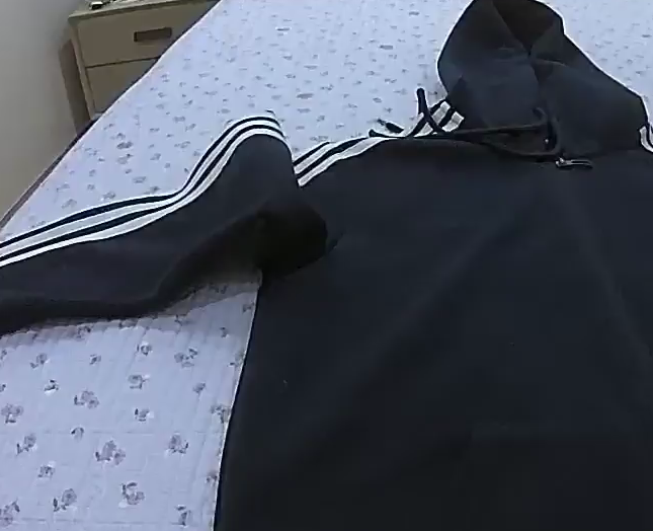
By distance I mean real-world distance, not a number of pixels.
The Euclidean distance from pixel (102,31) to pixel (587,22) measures 132.4 cm.
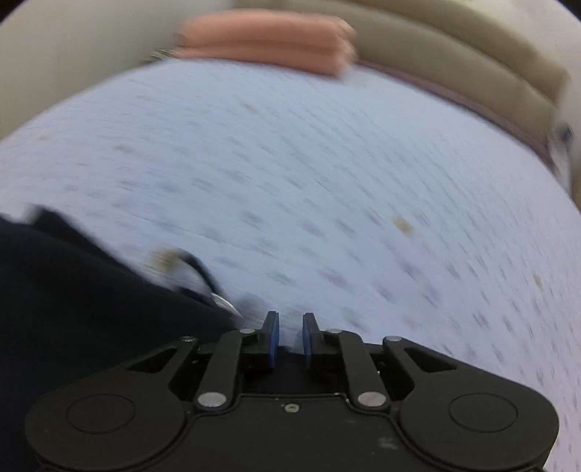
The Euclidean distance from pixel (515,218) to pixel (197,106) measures 59.7 cm.
